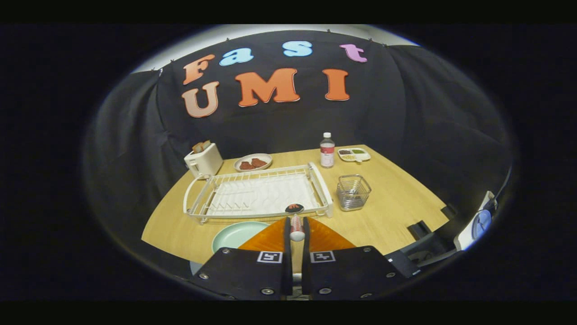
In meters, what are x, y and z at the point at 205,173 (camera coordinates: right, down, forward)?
(-0.413, 0.028, 0.618)

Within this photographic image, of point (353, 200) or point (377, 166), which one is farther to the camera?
point (377, 166)

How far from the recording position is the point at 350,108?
817 millimetres

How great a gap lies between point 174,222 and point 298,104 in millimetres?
911

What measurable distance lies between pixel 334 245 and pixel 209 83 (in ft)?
3.366

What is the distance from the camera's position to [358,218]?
0.354 metres

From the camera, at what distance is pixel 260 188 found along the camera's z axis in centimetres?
54.0

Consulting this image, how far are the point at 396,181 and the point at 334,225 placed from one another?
1.138 ft

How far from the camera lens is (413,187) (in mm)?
426

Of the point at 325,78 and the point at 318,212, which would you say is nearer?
the point at 318,212

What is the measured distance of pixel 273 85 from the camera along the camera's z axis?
28.38 inches

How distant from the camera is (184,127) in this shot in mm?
807

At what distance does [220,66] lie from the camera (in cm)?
59.8

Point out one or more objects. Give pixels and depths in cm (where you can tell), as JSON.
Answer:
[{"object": "pale wooden table", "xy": [396, 207], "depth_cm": 35.8}, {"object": "small spoon", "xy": [296, 221]}, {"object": "clear bottle", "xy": [327, 151]}, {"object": "square wire basket", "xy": [353, 192]}, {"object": "pale green round plate", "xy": [236, 234], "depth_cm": 33.0}, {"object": "white wire dish rack", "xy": [259, 194]}]

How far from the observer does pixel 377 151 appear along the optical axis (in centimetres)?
96.4

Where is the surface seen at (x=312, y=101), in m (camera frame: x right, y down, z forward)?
(0.122, -0.455, 0.793)

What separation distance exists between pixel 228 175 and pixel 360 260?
0.584 metres

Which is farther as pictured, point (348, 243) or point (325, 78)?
point (325, 78)
